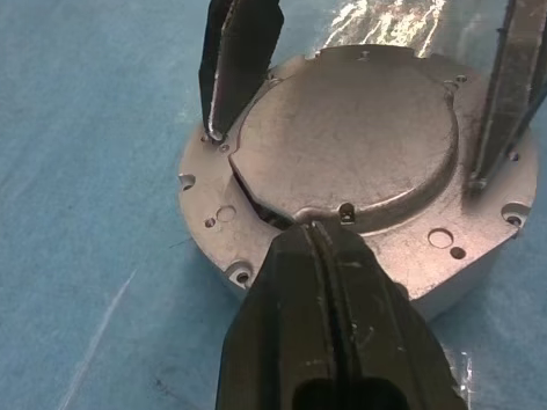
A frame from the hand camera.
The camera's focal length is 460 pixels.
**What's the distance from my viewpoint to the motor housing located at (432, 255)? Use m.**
0.103 meters

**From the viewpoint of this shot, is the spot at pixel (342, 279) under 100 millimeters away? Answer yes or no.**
Yes

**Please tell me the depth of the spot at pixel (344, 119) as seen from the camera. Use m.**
0.125 meters

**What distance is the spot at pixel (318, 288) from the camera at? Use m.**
0.072 meters

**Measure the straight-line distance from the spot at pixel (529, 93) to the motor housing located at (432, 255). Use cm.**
4.1 centimeters

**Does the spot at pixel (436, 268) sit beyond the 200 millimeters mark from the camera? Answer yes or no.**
No

